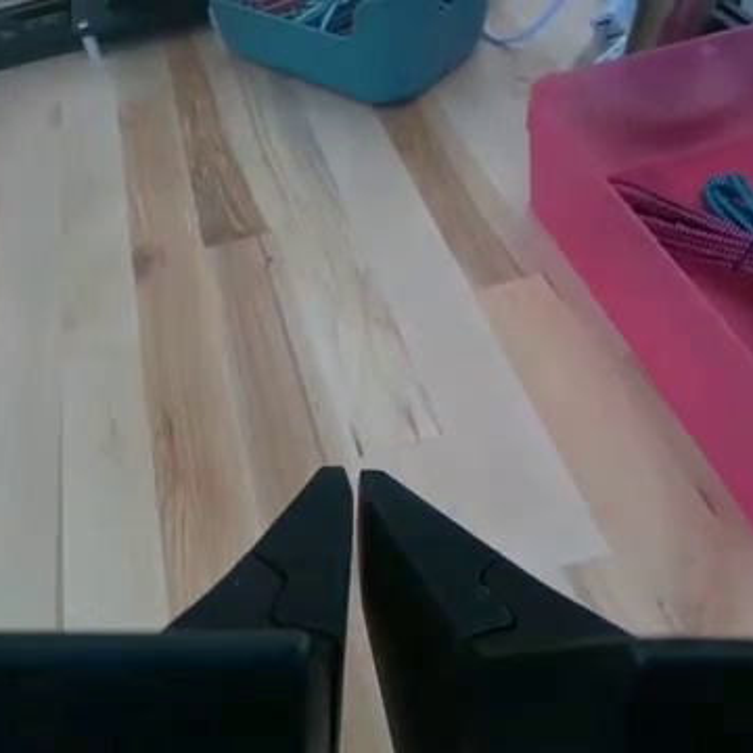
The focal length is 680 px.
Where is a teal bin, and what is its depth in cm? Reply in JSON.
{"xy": [411, 38], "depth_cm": 42.5}
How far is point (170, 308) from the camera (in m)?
0.378
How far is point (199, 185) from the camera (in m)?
0.442
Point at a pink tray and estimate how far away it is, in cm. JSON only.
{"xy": [737, 101], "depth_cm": 37.9}
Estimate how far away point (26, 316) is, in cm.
39.0
